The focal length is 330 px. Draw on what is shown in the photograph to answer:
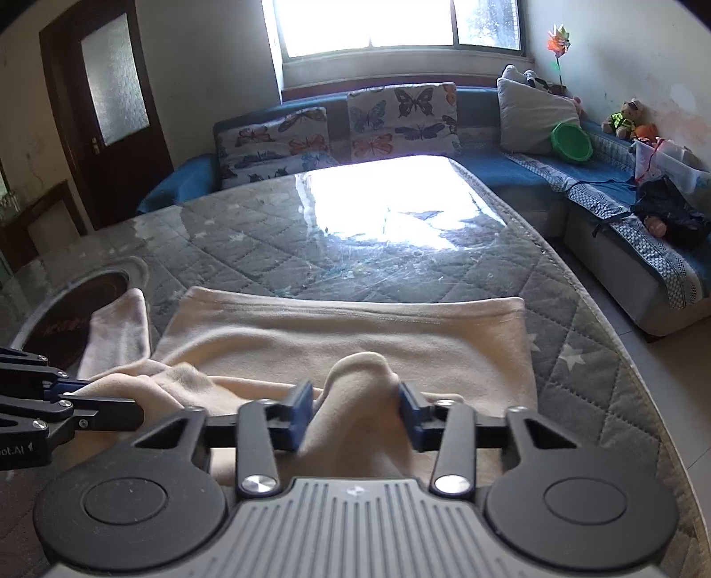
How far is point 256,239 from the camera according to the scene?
1.258 feet

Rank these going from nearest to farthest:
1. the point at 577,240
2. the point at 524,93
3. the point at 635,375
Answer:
the point at 635,375 < the point at 577,240 < the point at 524,93

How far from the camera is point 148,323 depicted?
0.948 feet

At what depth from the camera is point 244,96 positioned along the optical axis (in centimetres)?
157.0

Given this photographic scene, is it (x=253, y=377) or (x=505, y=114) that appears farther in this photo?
(x=505, y=114)

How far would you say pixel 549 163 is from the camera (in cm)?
142.0

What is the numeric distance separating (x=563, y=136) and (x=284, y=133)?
60.83 inches

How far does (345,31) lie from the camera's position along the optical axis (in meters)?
1.88

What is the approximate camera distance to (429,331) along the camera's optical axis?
9.02 inches

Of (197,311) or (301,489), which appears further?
(197,311)

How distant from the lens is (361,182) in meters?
0.48

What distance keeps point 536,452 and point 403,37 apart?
9.451 ft

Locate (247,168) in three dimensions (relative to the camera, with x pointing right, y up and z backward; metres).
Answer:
(-0.535, 0.694, -1.475)

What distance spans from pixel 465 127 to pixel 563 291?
180.0 cm

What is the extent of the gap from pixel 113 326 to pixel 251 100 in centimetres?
183.2

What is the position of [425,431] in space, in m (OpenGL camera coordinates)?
(0.021, -0.037, -0.095)

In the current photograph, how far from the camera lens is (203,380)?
19.2 centimetres

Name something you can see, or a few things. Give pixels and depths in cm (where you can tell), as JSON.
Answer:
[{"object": "black bag", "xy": [671, 213]}, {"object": "green bowl", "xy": [571, 139], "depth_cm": 138.7}, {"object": "door", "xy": [107, 106], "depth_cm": 158.1}]
